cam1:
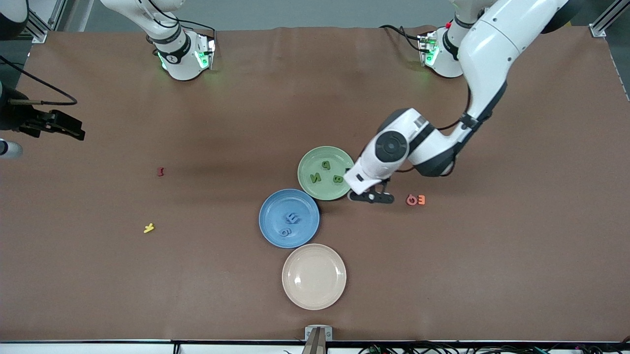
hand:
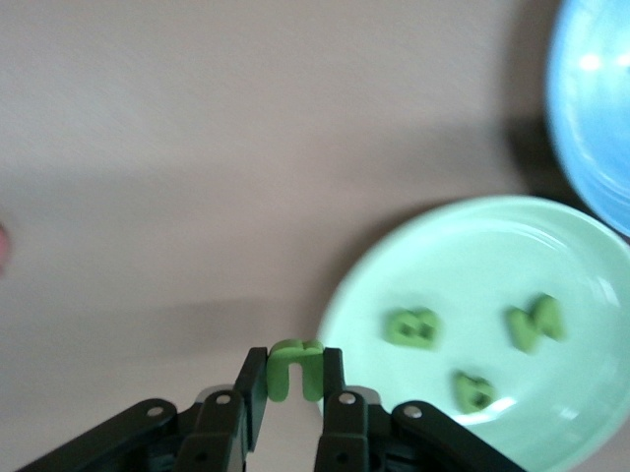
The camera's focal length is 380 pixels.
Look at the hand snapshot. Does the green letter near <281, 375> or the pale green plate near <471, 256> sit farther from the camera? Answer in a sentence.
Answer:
Of the green letter near <281, 375> and the pale green plate near <471, 256>, the more remote from the camera is the pale green plate.
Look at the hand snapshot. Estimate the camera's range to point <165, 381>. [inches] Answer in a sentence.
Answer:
By my estimate, point <165, 381> is 9.7 in from the camera.
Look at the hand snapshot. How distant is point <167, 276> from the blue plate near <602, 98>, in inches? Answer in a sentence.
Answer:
The blue plate near <602, 98> and point <167, 276> are 10.4 in apart.
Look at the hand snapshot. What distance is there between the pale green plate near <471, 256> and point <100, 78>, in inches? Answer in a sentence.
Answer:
The segment joining the pale green plate near <471, 256> and point <100, 78> has a length of 8.9 in.
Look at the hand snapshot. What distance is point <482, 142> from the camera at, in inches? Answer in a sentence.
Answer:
From the lens, point <482, 142> is about 8.4 in away.
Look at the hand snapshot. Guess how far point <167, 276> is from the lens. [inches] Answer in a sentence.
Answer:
Point <167, 276> lies at roughly 8.9 in from the camera.
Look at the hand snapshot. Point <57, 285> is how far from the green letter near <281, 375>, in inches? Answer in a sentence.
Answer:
A straight line from the green letter near <281, 375> to point <57, 285> would be 6.2 in long.
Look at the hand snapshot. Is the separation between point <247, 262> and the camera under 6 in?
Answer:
nope
